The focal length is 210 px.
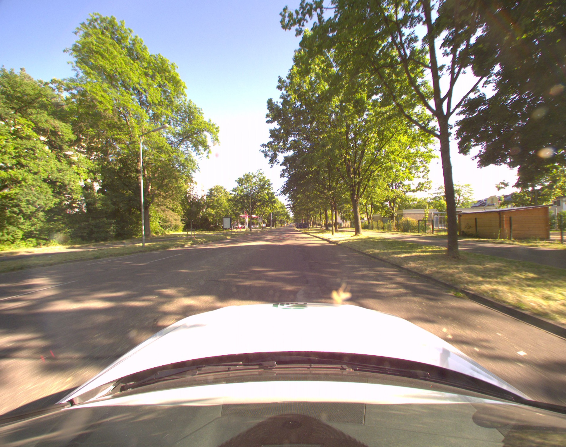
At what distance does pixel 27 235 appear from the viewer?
52.4 feet

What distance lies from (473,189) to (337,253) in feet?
245

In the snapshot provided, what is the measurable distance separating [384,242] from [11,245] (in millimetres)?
25499

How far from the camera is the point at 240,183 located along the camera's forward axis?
4791cm

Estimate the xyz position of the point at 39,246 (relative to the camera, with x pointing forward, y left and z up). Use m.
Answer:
(16.43, 19.17, -1.85)

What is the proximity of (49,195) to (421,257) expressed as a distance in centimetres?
2308

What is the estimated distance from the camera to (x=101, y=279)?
21.7 feet

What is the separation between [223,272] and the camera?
6700mm

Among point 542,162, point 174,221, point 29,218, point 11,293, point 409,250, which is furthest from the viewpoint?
point 174,221

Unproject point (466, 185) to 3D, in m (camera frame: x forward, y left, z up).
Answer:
(60.77, -51.63, 10.43)

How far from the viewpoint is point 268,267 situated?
7.56 metres

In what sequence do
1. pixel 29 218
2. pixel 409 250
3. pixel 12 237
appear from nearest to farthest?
pixel 409 250, pixel 12 237, pixel 29 218

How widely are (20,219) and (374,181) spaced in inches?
1262

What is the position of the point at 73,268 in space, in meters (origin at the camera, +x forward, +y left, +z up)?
(8.91, 8.99, -1.94)

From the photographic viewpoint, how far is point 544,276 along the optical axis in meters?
5.04

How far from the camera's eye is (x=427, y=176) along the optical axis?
104 ft

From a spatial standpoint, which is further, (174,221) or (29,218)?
(174,221)

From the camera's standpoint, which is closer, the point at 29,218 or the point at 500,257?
the point at 500,257

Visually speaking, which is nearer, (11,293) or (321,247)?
(11,293)

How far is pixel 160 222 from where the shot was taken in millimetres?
36223

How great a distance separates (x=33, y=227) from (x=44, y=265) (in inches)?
391

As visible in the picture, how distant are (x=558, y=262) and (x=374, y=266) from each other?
5.42 m

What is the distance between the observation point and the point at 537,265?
6.21 metres
